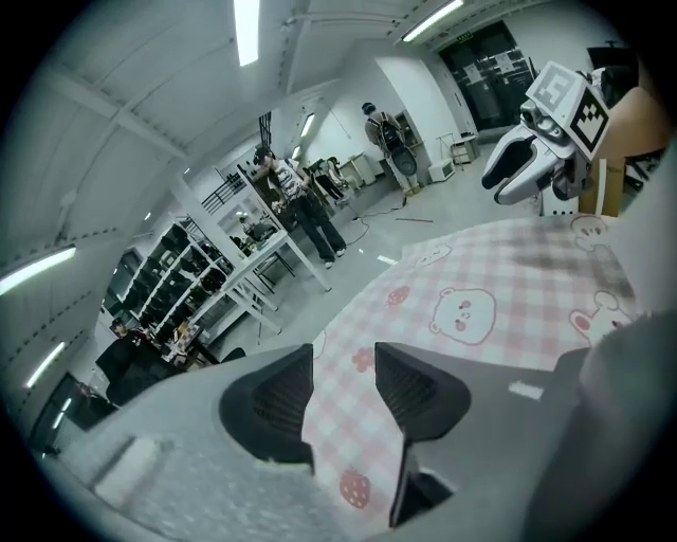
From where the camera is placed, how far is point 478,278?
0.185 m

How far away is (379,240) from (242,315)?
246.7cm

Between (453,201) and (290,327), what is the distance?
97.16 inches

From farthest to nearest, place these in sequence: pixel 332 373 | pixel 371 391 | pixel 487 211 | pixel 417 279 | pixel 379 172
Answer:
1. pixel 379 172
2. pixel 487 211
3. pixel 417 279
4. pixel 332 373
5. pixel 371 391

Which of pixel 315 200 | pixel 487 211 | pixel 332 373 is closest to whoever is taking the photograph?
pixel 332 373

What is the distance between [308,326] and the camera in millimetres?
1440

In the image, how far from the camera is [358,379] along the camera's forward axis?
179 millimetres

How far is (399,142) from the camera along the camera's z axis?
1878mm

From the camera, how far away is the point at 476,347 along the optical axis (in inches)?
5.16

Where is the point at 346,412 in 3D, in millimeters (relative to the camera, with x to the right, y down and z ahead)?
(5, 167, 151)

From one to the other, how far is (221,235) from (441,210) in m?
3.166

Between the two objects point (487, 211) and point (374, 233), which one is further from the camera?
point (374, 233)

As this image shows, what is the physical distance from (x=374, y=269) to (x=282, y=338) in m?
1.153

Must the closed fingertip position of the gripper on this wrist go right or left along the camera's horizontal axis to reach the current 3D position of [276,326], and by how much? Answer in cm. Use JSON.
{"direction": "left", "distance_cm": 69.0}

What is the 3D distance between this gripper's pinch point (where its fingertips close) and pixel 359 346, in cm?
12.2

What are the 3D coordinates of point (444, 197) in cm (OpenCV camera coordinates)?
(144.0, -102.0, 192.0)

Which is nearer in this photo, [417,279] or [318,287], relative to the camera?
[417,279]

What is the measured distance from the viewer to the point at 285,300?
2.055 meters

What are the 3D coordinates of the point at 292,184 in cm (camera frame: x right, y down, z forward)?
(-56.7, -97.4, 166.4)

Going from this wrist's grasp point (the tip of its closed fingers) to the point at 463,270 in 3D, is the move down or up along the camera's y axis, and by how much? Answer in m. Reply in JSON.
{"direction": "up", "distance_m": 0.053}

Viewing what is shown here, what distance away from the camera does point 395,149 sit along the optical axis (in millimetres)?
1927

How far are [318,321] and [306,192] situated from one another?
1446 millimetres

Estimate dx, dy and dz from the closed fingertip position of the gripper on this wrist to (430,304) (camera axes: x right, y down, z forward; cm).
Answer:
(11.4, -0.5, 9.5)

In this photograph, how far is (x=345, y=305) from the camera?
1.407 m

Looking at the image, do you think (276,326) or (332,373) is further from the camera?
(276,326)

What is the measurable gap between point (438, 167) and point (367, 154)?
5.986 ft

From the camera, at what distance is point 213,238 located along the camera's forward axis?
2.090 metres
